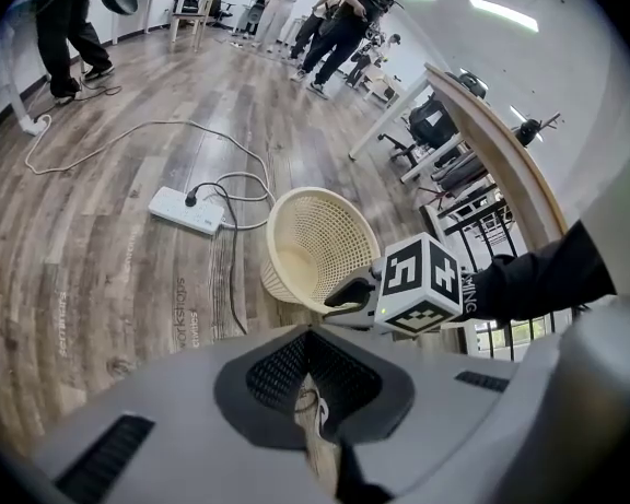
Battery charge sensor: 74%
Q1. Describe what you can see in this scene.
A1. A wide-angle view shows a room with a wood-look floor, where a cream plastic basket stands near a white power strip and its cables. A gripper with a white cube covered in black-and-white markers reaches toward the basket from the right. Several people stand in the background, and there are tables and chairs around the room.

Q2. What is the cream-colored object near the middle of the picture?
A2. It is a plastic basket with a perforated, mesh-like side.

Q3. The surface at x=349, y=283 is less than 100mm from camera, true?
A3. no

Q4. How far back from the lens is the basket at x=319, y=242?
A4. 499mm

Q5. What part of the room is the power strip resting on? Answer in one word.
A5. Floor

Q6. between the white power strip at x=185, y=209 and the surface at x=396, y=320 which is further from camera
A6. the white power strip at x=185, y=209

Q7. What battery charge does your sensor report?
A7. 74 percent

